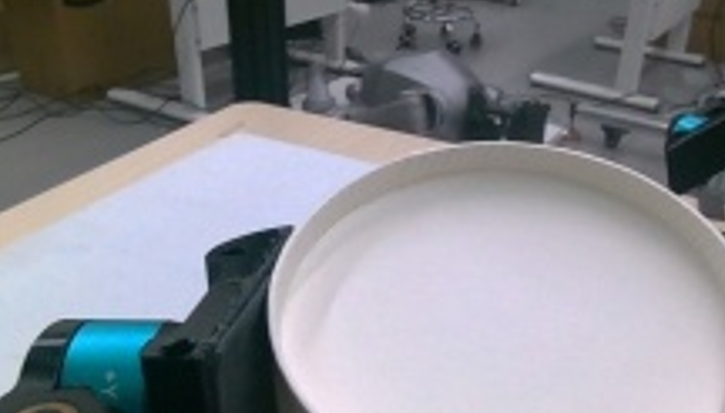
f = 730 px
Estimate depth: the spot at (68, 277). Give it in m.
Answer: 0.432 meters
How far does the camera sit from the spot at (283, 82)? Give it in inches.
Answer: 58.2 inches
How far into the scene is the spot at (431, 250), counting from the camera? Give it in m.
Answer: 0.094 meters
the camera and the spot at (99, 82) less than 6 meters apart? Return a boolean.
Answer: true
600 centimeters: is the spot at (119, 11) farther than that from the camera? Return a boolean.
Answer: false
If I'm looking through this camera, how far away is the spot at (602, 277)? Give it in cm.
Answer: 8.9 centimeters
